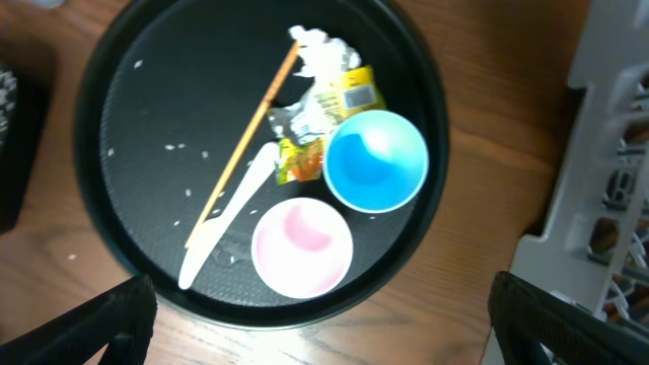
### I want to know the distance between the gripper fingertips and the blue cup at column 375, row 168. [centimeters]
23.1 cm

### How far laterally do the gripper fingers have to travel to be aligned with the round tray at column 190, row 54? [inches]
left: 5.3 in

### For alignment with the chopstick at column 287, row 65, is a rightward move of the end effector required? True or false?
false

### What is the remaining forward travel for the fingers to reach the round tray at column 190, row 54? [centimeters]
27.8 cm

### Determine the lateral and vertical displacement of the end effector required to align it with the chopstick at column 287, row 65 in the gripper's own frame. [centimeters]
left: 3.5 cm and up: 4.0 cm

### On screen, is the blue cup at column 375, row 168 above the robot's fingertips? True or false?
true

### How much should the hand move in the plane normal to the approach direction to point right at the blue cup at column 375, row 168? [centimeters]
right: 5.0 cm and down: 4.9 cm

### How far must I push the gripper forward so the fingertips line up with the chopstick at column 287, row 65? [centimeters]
27.0 cm

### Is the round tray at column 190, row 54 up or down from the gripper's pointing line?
up

